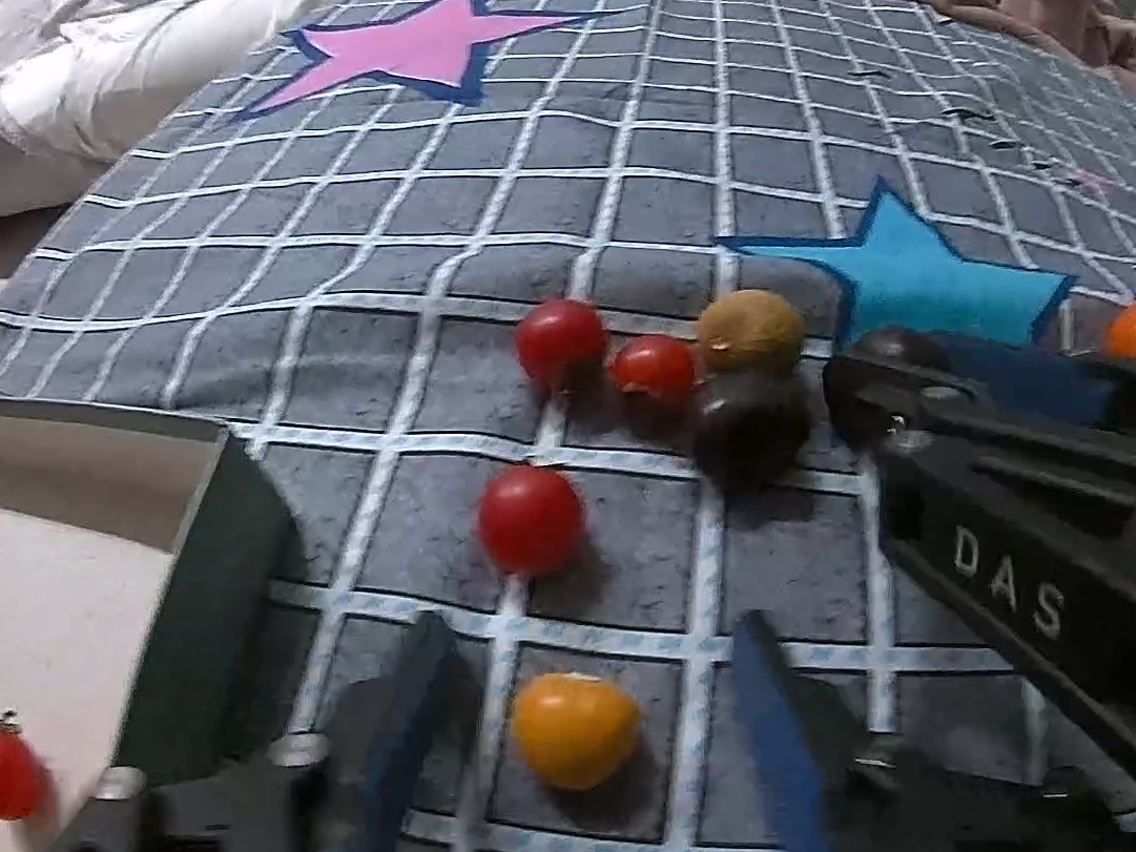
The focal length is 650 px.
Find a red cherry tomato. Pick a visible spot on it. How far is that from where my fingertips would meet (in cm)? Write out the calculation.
Where the fingertips would meet: at (590, 627), depth ≈ 13.1 cm
Red cherry tomato: at (529, 510), depth ≈ 12.6 cm
Ahead = object depth − fingertip depth = 12.6 − 13.1 = -0.5 cm
Right of the fingertips ≈ -1.2 cm
Down from the fingertips ≈ -2.5 cm
Straight-line distance = √(ahead² + right² + down²) = √((-0.5)² + (-1.2)² + (-2.5)²) = 2.8 cm
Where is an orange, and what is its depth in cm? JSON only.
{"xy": [575, 723], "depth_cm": 10.2}
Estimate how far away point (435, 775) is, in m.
0.112
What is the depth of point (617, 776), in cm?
11.2
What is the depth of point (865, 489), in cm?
14.5
